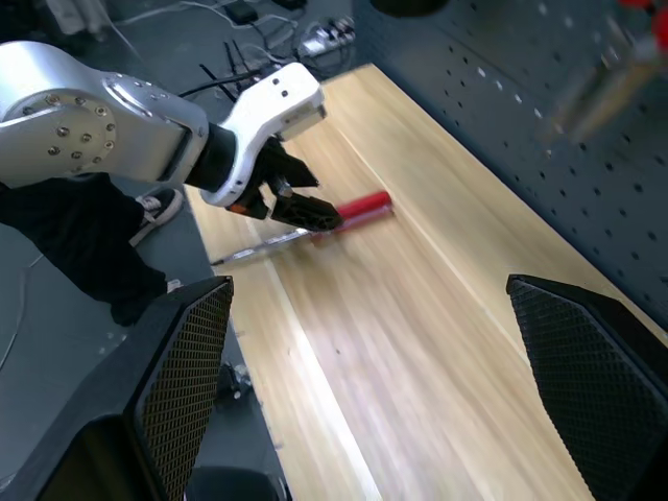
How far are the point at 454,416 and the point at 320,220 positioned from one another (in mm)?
180

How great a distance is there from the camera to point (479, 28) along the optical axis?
338 mm

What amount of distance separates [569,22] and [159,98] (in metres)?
0.27

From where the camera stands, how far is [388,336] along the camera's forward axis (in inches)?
12.60

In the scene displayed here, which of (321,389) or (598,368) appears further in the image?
(321,389)

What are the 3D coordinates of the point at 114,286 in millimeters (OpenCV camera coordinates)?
(-562, 96, 1083)

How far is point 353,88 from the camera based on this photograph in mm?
526

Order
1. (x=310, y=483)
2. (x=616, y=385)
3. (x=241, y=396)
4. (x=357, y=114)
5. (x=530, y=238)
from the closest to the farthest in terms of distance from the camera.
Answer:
(x=616, y=385) < (x=310, y=483) < (x=530, y=238) < (x=357, y=114) < (x=241, y=396)

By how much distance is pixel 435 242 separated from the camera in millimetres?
365

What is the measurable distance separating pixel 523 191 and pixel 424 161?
0.334 feet

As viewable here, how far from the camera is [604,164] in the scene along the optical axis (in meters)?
0.28

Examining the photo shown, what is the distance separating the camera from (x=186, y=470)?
0.239ft

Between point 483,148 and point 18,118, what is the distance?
370 millimetres

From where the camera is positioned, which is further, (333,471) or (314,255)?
(314,255)

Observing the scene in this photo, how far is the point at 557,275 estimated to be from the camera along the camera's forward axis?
325 millimetres

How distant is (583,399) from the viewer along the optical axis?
74mm

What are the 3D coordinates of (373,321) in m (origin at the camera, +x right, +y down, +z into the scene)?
(0.036, 0.057, 0.329)

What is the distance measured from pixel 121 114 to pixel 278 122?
10.0 centimetres

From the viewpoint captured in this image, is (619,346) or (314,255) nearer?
(619,346)

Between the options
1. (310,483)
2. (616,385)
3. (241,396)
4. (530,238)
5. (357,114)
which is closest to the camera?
(616,385)

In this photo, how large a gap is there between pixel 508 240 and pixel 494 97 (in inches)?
4.95

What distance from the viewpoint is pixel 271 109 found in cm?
28.8

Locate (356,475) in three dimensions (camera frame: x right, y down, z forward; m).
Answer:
(0.019, 0.148, 0.270)
